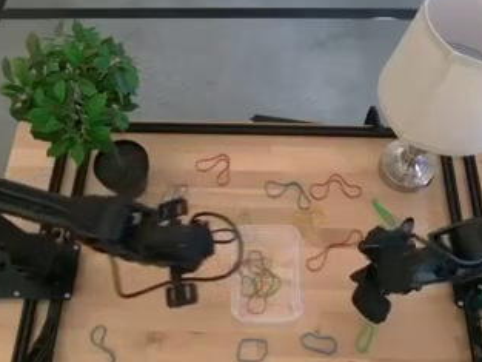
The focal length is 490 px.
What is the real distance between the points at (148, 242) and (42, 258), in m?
0.317
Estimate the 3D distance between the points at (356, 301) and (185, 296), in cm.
27.4
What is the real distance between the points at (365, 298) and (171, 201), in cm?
35.9
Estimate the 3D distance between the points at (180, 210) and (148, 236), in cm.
14.6
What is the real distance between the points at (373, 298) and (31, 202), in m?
0.530
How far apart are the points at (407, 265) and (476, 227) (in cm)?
11.4
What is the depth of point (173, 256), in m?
0.686
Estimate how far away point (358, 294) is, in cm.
78.9
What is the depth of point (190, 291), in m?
0.792
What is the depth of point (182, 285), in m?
0.794
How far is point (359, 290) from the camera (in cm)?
79.8
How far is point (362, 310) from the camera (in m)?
0.794
